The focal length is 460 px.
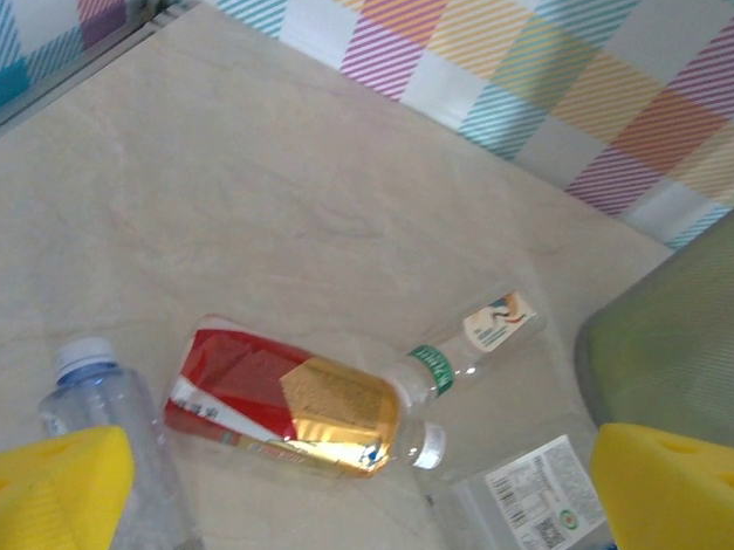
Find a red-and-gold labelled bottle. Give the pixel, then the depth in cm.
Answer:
[282,404], 26.8 cm

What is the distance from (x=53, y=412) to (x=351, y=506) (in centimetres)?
19.1

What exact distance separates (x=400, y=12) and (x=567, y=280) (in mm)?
365

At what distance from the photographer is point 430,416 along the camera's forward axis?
0.370 meters

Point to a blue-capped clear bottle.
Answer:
[107,404]

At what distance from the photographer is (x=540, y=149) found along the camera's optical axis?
611 mm

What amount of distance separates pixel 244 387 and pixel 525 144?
506mm

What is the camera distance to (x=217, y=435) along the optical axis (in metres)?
0.274

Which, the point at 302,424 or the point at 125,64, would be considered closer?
the point at 302,424

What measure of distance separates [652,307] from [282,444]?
329 millimetres

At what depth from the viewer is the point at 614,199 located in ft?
2.093

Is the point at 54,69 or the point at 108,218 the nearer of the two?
the point at 108,218

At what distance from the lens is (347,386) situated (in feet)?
0.945

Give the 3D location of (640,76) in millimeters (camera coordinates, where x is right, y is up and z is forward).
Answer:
(309, 224, 520)

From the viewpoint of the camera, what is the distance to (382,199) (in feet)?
1.615

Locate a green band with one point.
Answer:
[433,369]

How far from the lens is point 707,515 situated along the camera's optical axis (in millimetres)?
66

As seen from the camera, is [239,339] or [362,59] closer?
[239,339]

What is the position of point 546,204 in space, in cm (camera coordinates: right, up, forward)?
(23.3, 9.2, 60.1)

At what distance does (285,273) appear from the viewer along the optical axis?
0.396m
